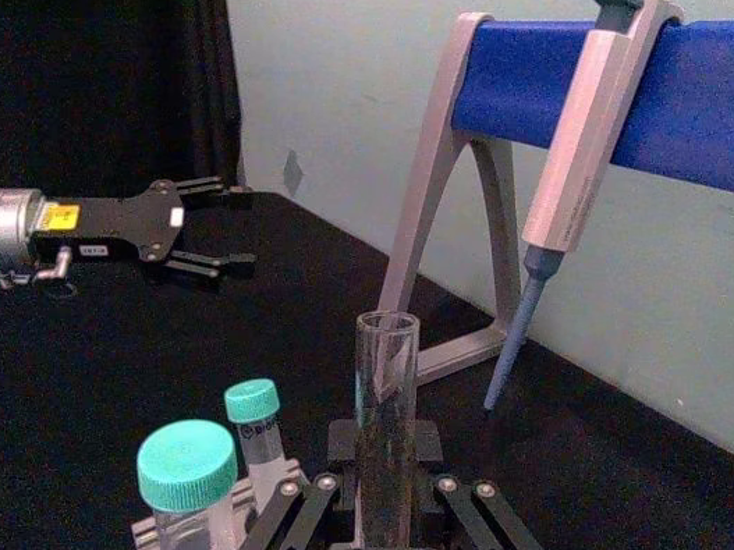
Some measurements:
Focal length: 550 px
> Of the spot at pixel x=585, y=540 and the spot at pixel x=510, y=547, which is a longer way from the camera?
It would be the spot at pixel x=585, y=540.
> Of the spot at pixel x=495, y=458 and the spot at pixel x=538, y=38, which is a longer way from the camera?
It would be the spot at pixel x=495, y=458.
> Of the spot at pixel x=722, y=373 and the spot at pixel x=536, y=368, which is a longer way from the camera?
It would be the spot at pixel x=536, y=368.
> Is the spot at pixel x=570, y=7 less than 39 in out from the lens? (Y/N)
Y.
